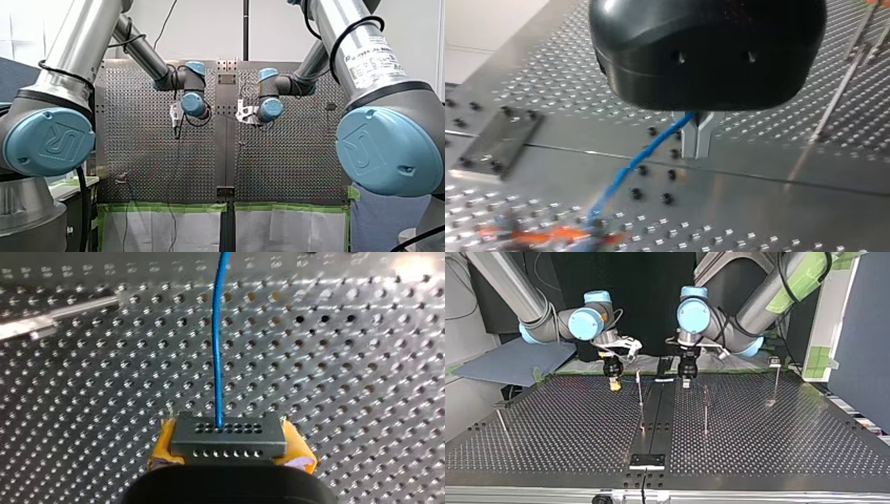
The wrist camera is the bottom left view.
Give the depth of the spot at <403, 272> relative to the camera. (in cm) 23.6 centimeters
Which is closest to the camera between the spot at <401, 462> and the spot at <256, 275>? The spot at <256, 275>
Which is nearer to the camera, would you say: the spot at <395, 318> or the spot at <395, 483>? The spot at <395, 318>
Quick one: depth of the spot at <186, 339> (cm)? 28.3 centimeters
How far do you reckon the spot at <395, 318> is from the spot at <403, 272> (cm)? 3.4 centimeters
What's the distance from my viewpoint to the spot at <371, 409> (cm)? 28.0 centimeters
